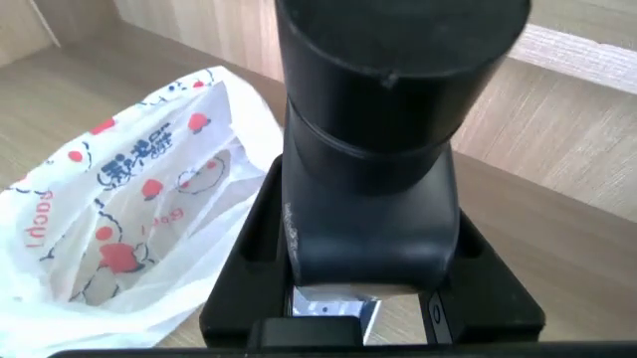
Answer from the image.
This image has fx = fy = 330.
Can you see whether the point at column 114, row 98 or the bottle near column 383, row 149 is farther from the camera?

The point at column 114, row 98

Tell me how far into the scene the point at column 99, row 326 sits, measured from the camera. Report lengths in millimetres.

272 millimetres

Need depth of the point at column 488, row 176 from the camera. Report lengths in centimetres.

50.9 centimetres

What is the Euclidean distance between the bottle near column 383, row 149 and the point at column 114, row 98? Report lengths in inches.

26.8 inches

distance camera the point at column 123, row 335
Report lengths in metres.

0.280 metres

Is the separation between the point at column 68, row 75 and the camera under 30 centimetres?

Nope

